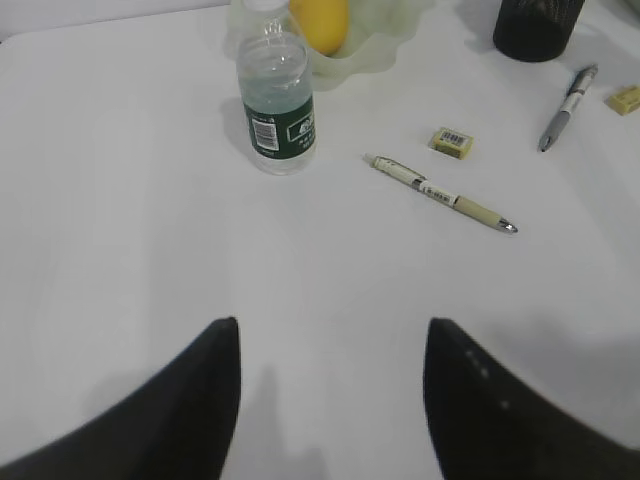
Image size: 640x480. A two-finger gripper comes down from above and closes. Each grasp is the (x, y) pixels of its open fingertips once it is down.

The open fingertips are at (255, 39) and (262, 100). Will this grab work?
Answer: Yes

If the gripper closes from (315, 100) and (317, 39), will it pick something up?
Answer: No

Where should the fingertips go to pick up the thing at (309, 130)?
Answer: [[220, 63], [324, 51]]

